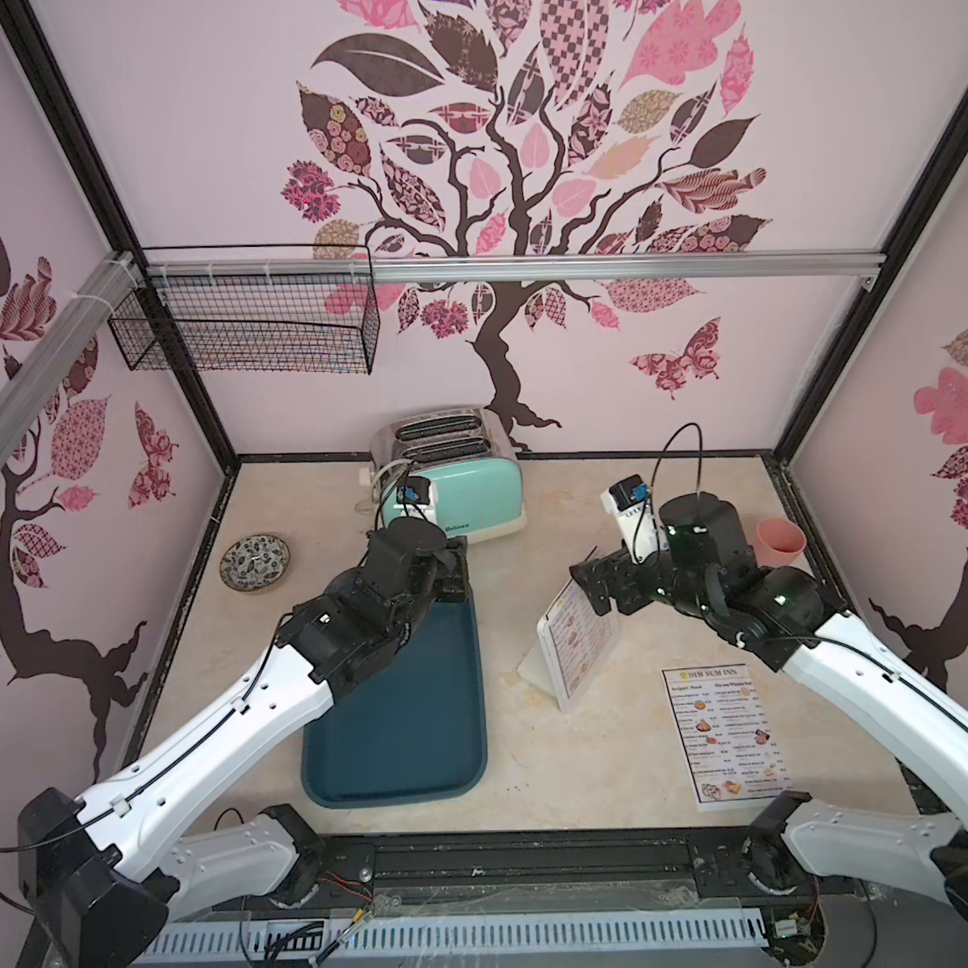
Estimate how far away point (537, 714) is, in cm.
89.1
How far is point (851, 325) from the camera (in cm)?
102.1
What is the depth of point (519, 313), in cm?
104.1
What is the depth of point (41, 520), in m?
0.742
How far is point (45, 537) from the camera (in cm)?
75.5
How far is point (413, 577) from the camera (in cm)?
53.5
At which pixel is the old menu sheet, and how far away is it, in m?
(733, 761), 0.846 m
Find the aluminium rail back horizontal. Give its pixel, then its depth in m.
(347, 271), 0.924 m
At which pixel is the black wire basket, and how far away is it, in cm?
(221, 304), 95.6 cm
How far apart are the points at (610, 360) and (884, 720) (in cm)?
80.3
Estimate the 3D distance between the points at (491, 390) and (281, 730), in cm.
83.8
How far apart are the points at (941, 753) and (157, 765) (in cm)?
56.9
